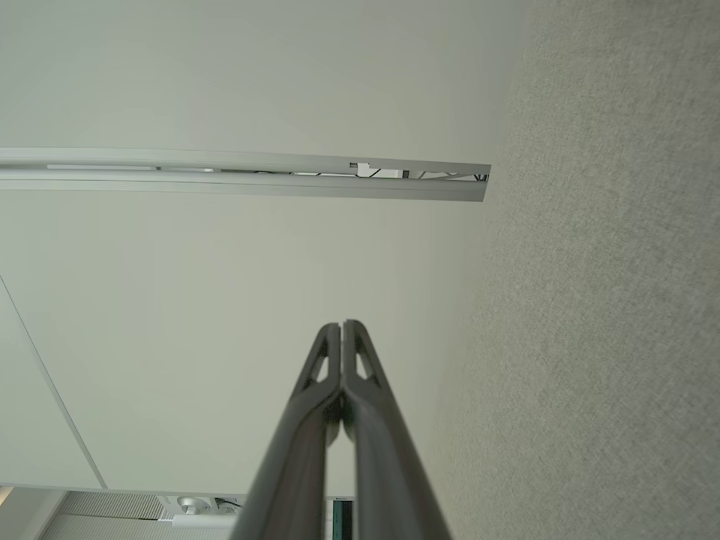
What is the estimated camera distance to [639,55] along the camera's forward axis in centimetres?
19.0

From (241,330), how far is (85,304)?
354 mm

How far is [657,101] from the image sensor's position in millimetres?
176

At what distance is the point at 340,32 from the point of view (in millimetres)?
604

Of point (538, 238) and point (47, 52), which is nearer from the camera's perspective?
point (538, 238)

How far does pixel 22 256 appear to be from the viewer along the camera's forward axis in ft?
2.40

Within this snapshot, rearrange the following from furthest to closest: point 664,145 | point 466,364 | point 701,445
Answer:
point 466,364, point 664,145, point 701,445

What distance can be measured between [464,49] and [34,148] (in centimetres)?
78.8

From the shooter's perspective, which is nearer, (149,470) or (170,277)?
(170,277)

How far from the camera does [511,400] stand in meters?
0.29

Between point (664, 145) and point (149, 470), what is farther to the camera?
point (149, 470)

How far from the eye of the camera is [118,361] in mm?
850

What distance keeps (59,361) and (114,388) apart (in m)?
0.14

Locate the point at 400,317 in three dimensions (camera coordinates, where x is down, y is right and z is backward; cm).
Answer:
(10.5, 8.8, -82.3)

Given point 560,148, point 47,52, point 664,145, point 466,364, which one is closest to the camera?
point 664,145

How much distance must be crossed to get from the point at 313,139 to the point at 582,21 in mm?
490

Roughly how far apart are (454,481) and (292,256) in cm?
50.4

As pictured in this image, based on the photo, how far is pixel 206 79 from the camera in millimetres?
627

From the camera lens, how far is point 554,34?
0.28 meters

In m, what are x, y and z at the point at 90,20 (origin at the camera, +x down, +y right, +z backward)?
(-0.404, -0.435, -0.584)

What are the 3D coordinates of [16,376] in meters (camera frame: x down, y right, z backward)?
(0.266, -0.871, -0.848)

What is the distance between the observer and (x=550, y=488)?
228mm

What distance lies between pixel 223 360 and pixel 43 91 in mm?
625
